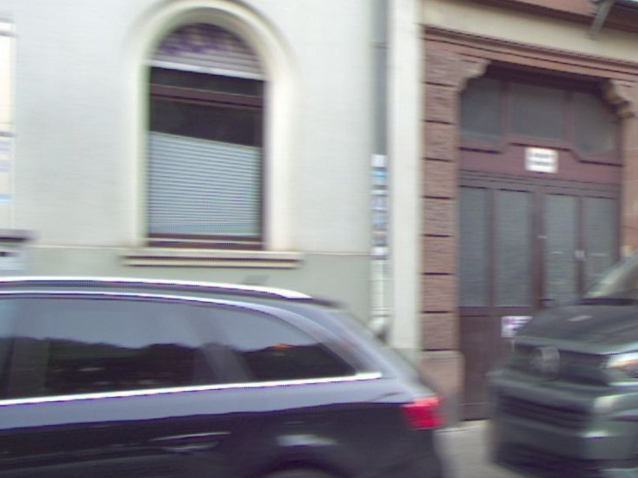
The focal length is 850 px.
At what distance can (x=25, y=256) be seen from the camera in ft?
22.6

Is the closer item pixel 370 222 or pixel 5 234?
pixel 5 234

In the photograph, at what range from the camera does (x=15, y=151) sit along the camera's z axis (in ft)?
22.9

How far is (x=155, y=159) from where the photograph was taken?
7.75 m

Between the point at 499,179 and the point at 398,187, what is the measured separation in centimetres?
130

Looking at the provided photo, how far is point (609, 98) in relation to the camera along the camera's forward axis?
30.0 ft

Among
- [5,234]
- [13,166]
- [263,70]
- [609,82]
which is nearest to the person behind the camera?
[5,234]

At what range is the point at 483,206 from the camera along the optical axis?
856 centimetres

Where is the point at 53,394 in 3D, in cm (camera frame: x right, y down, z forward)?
(-144, 83, 495)

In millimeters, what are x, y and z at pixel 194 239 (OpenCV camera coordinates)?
(-1061, 7, 7765)

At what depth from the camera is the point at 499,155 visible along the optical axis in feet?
28.4

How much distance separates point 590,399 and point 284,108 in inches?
169

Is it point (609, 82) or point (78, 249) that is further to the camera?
point (609, 82)

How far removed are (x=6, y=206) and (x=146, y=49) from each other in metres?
1.74

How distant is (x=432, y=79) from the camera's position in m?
8.13

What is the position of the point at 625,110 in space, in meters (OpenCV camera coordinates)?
(3.40, -1.39, 9.09)

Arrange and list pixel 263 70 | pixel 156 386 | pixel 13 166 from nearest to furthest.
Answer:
pixel 156 386
pixel 13 166
pixel 263 70

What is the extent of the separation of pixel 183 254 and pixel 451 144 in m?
2.89

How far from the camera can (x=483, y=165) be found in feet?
28.0

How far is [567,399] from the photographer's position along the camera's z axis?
4.52 m

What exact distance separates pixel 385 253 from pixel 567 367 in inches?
134

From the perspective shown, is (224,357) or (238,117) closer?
(224,357)

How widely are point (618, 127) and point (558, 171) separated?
0.97 m
